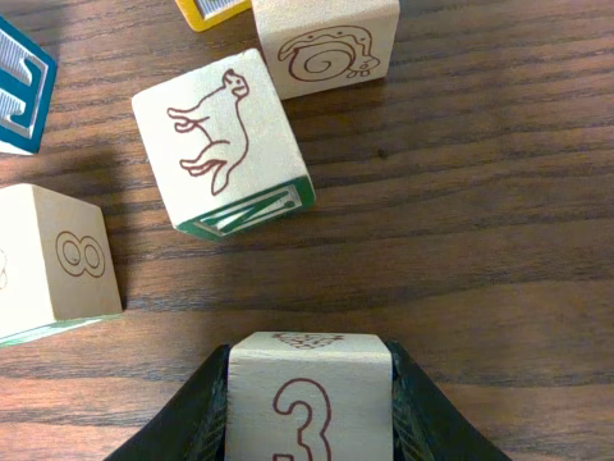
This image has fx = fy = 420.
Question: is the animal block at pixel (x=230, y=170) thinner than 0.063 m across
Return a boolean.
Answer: true

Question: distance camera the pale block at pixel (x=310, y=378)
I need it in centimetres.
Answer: 7.6 cm

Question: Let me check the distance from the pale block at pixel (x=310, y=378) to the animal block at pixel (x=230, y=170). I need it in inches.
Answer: 1.7 in

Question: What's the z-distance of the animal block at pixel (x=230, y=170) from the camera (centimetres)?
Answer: 8.2 cm

